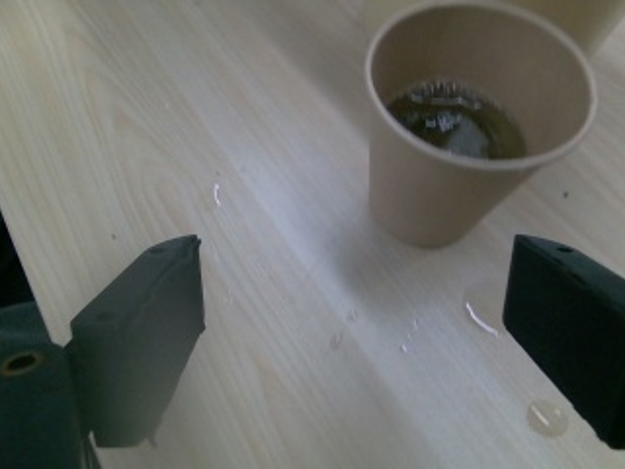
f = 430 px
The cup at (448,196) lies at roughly 14.5cm from the camera.
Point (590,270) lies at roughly 8.0cm from the camera.
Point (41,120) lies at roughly 23.5cm from the camera.
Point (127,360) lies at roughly 6.7cm from the camera.
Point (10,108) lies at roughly 23.9cm from the camera.
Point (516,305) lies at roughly 9.7cm from the camera.
